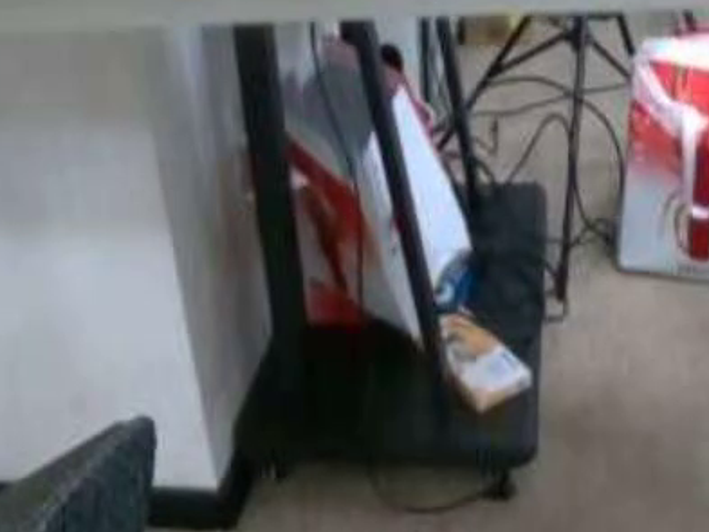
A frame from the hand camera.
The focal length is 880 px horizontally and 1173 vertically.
[request] How far into the scene is point (x=643, y=219), counting from the camera?
[reply] about 155.2 centimeters
[request] Please tell me the depth of point (x=248, y=105) as seen from the camera.
[reply] about 110.6 centimeters
[request] Point (x=536, y=408) is how far from the camera?
[reply] about 118.9 centimeters
